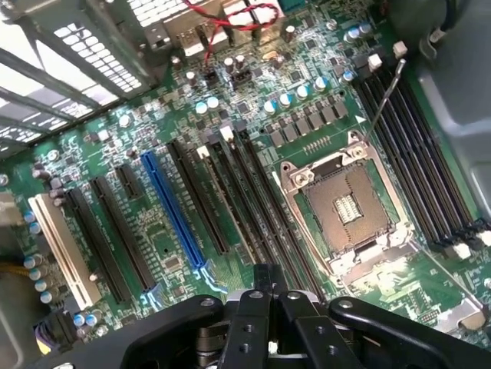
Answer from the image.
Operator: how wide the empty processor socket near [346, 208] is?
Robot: 4.8 cm
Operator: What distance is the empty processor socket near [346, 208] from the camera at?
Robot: 22.5 cm
